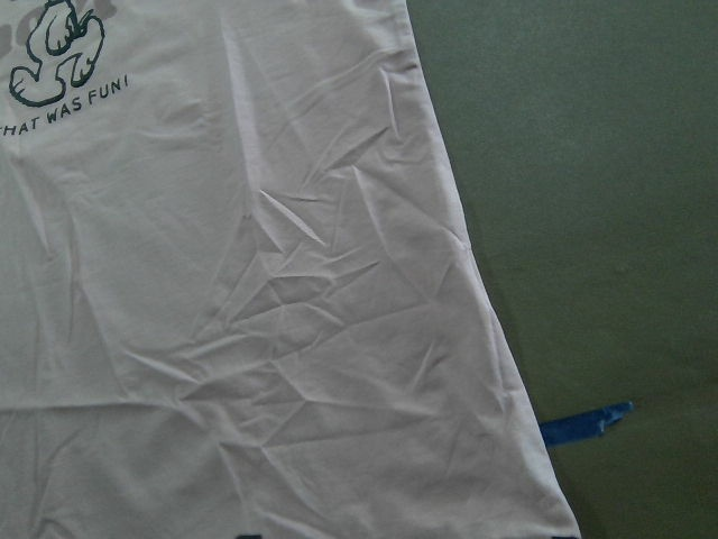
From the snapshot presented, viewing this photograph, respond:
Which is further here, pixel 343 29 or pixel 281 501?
pixel 343 29

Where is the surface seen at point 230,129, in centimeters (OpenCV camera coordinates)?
(-7.8, -8.2, 31.0)

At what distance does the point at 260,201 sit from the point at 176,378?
0.11 meters

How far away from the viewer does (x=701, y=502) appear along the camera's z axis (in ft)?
0.65

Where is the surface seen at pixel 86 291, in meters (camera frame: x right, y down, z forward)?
(-0.164, 0.014, 0.312)

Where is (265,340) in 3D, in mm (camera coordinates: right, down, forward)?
(-49, 38, 269)

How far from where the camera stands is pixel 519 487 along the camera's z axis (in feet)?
0.70

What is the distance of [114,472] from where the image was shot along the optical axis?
0.28 m

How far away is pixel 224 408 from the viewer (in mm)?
267

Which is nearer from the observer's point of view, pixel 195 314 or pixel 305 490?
pixel 305 490

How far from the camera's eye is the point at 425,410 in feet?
0.78

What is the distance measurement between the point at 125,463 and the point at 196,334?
7.7 cm

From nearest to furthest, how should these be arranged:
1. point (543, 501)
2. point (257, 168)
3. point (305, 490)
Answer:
1. point (543, 501)
2. point (305, 490)
3. point (257, 168)

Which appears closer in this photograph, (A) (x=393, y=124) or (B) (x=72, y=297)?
(A) (x=393, y=124)

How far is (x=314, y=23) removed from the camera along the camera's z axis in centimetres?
31.1

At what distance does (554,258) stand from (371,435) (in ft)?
0.39

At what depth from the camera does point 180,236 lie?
0.30 metres

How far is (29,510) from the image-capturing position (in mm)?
286

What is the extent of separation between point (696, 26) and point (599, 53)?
44mm

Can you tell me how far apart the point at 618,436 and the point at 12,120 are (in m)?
0.42

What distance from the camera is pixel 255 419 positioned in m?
0.26

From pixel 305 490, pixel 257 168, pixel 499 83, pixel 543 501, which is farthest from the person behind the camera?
pixel 257 168

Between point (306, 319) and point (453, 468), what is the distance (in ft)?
0.33
